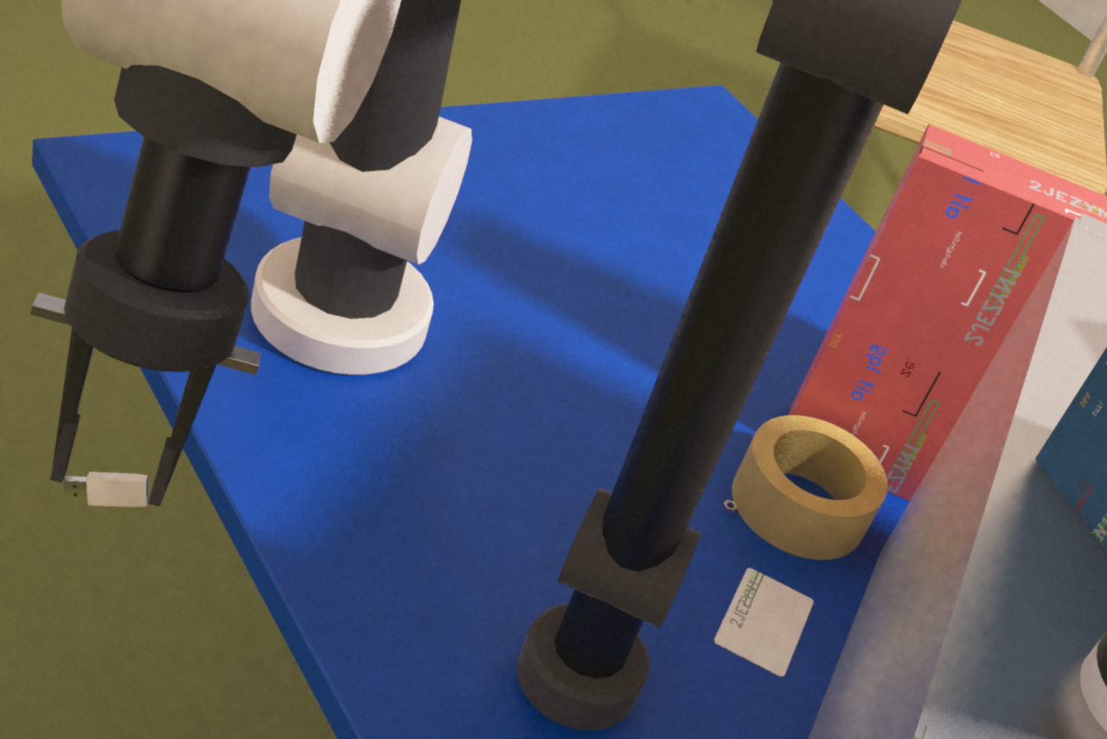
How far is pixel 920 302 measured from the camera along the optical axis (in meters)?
1.124

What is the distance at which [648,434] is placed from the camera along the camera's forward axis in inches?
32.01

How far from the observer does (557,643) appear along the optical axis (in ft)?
3.154

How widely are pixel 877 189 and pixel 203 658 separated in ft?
5.670

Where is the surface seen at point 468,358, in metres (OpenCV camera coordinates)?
(-0.069, -0.009, 1.218)

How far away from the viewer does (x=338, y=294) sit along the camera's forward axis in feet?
3.761

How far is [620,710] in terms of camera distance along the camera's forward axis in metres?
0.958

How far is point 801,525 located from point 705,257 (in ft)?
1.449

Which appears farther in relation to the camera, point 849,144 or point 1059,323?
point 1059,323

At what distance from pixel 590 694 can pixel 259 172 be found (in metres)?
0.618

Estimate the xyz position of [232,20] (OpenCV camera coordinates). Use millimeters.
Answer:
(-133, -145, 622)

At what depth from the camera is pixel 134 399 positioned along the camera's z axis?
6.387 feet

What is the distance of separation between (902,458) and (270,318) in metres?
0.512

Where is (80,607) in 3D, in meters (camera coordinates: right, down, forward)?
(-0.528, 0.265, 1.679)

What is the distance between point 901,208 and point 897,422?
0.189m

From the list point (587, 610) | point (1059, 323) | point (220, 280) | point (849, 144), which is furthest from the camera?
point (587, 610)

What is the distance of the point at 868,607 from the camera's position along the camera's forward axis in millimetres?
1043

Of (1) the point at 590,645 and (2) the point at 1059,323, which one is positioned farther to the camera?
(1) the point at 590,645

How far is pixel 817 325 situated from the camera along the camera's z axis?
54.58 inches

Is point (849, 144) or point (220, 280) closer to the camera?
point (849, 144)

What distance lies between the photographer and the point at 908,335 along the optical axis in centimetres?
114.3

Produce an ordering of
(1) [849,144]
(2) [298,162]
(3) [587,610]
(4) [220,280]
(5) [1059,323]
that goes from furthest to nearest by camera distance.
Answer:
(2) [298,162] > (3) [587,610] > (5) [1059,323] > (4) [220,280] > (1) [849,144]

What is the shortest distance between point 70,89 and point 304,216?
1.499 metres
